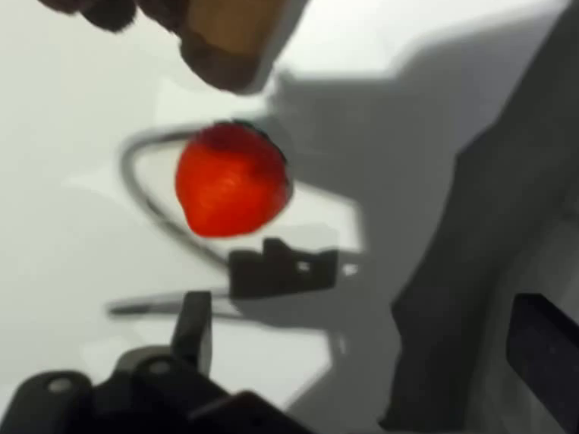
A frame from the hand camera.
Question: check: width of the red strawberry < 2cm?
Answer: No

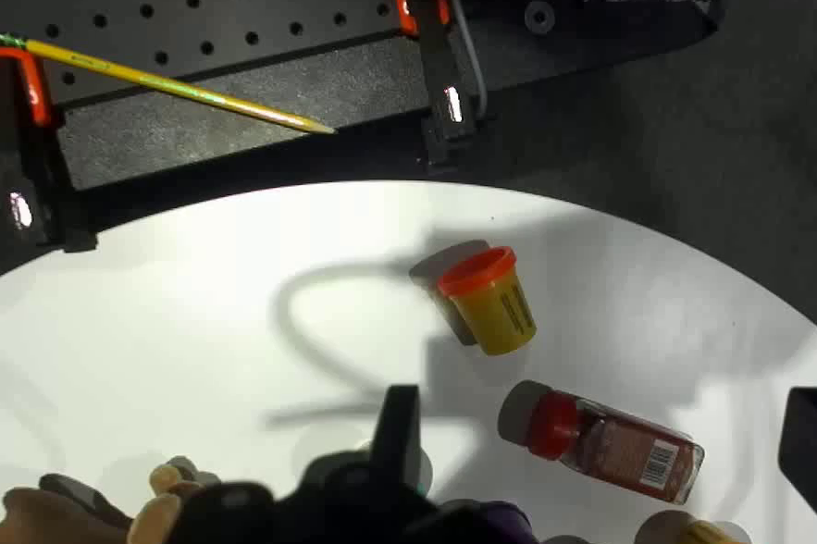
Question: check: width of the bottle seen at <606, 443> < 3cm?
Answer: No

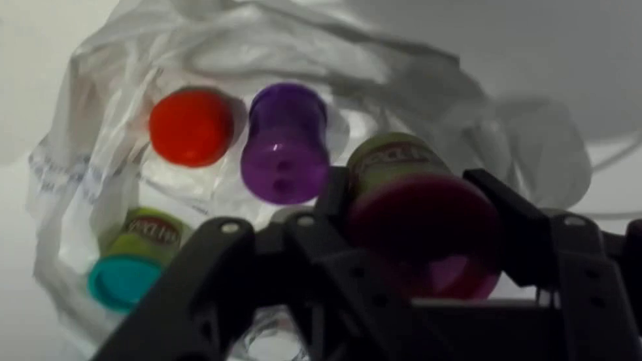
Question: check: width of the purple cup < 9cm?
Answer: Yes

